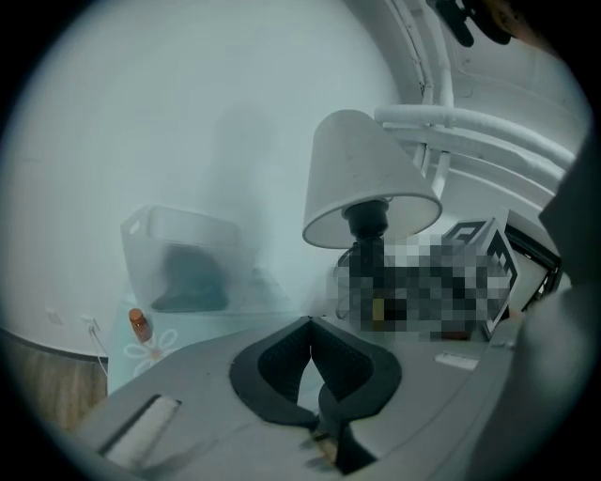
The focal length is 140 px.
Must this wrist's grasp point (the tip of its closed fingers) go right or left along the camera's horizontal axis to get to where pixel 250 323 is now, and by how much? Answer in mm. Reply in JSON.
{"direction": "left", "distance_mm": 172}

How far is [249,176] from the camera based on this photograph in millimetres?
525

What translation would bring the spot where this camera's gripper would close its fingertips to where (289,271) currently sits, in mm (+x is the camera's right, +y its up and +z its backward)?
(-85, -138, -757)

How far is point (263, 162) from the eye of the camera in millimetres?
534

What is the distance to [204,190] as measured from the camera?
1.468 ft

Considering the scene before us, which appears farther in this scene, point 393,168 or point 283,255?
point 283,255

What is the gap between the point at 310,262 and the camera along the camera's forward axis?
37.22 inches

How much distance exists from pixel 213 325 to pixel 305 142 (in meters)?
0.809

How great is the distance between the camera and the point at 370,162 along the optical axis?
101 mm

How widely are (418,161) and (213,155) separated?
139.2cm

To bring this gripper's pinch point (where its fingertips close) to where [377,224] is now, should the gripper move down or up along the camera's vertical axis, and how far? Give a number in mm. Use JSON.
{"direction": "up", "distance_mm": 70}

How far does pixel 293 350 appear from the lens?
77 millimetres

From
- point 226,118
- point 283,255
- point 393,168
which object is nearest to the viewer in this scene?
point 393,168

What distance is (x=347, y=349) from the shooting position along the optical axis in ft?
0.200

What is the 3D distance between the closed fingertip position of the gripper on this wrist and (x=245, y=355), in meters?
0.068

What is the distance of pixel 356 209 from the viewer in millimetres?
157

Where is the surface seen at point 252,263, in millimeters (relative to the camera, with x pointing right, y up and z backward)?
(-145, -68, -397)

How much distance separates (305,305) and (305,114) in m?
1.302

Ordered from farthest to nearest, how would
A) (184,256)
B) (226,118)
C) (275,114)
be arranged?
(275,114), (226,118), (184,256)

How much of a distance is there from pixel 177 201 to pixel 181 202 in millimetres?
17

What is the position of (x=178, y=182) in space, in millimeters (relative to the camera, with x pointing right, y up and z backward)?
(-430, 202, -383)

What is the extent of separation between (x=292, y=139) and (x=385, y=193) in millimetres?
641

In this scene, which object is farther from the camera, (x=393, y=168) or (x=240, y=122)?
(x=240, y=122)

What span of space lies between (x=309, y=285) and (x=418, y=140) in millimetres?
1490

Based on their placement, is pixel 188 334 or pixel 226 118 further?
pixel 226 118

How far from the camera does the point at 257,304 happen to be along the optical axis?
48.6 cm

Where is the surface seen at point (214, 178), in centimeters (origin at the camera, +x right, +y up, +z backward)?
(-32.5, 22.9, -45.4)
